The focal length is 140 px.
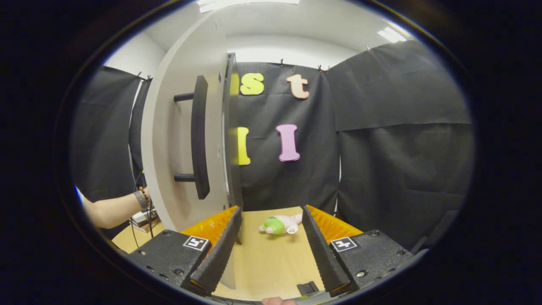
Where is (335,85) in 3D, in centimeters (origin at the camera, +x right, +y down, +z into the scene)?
(53.4, -66.2, 89.4)

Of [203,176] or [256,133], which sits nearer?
[203,176]

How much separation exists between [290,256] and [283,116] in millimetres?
948

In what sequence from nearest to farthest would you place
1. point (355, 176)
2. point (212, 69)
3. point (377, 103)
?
point (212, 69) < point (377, 103) < point (355, 176)

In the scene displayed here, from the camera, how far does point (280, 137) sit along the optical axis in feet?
3.076

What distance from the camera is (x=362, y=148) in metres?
0.775

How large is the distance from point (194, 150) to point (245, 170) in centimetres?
82.3

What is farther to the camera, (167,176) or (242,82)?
(242,82)

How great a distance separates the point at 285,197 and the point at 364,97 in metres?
1.002

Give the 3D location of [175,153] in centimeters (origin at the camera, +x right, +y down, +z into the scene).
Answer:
(-10.0, -0.2, 11.6)

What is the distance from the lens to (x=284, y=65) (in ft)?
3.049

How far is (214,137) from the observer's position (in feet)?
1.019

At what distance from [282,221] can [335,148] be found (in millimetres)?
741

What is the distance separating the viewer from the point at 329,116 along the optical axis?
96.5 centimetres

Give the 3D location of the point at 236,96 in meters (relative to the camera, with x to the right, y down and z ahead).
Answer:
(-0.178, -0.343, 0.611)

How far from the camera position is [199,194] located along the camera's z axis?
0.349 ft

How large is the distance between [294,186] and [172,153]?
93.1 centimetres

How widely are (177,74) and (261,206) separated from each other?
3.288 feet

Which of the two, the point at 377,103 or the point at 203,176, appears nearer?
the point at 203,176

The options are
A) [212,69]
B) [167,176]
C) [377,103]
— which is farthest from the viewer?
[377,103]

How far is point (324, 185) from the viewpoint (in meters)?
0.983

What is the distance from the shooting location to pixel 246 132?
907 mm

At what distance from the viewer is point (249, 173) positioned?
36.04 inches
